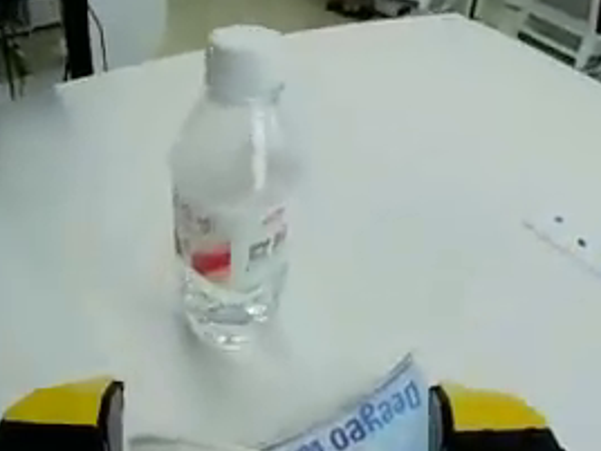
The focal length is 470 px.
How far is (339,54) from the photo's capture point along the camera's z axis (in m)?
0.643

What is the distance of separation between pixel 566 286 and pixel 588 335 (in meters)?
0.051

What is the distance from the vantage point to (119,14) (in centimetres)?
172.8

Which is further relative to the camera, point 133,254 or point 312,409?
point 133,254

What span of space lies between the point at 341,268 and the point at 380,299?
0.036m

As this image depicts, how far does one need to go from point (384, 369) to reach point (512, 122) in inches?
16.43

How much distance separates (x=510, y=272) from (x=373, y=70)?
1.209ft

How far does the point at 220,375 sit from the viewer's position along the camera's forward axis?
0.838 ft

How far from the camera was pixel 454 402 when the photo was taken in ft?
0.329

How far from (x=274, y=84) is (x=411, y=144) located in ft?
1.063

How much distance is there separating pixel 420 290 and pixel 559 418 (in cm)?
13.5

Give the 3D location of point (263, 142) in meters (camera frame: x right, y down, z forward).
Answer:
(-0.015, -0.034, 0.190)

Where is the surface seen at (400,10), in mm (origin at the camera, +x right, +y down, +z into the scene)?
(639, -1321, 2680)

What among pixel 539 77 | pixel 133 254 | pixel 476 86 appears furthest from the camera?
pixel 539 77

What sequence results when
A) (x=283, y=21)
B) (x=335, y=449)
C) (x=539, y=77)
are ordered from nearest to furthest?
(x=335, y=449)
(x=539, y=77)
(x=283, y=21)

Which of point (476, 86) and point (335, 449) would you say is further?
point (476, 86)

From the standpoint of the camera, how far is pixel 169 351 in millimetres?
262

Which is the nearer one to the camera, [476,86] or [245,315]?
[245,315]

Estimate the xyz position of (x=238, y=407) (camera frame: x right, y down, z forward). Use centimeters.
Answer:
(-3.2, 9.9, 24.2)

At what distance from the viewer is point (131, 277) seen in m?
0.298

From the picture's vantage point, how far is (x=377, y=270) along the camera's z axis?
0.334m

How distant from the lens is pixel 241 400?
24.6cm

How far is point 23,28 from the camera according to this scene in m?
2.457
